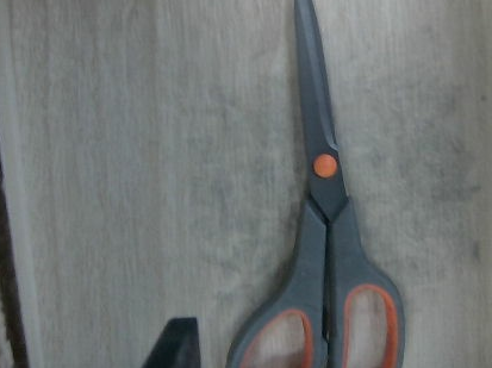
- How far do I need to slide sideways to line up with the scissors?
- 0.008 m to the left
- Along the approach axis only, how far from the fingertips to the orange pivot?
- 0.079 m
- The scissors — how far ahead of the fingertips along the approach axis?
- 0.078 m
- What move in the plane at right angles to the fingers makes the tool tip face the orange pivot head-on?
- 0.012 m to the left, 0.033 m up
